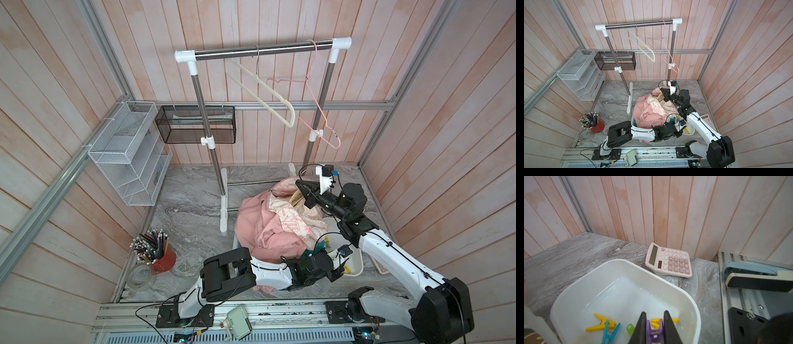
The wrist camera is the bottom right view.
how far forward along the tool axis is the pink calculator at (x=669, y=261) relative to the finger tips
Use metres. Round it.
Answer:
I'd say 0.21 metres.
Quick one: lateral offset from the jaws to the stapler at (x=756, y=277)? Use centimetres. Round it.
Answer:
Around 24 centimetres to the right.
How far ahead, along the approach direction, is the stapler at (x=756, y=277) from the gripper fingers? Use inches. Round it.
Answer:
5 inches along the approach axis.
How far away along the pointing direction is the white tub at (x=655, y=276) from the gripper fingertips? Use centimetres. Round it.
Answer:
It's 11 centimetres.
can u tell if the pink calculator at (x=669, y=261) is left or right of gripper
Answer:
Hmm, right.
